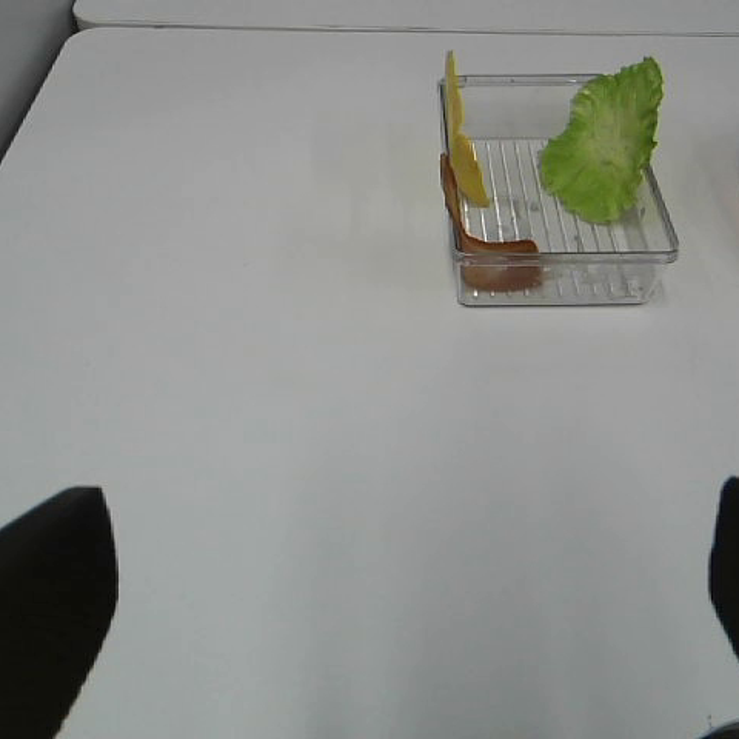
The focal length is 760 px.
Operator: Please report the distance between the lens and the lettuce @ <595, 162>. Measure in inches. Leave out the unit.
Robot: 20.2
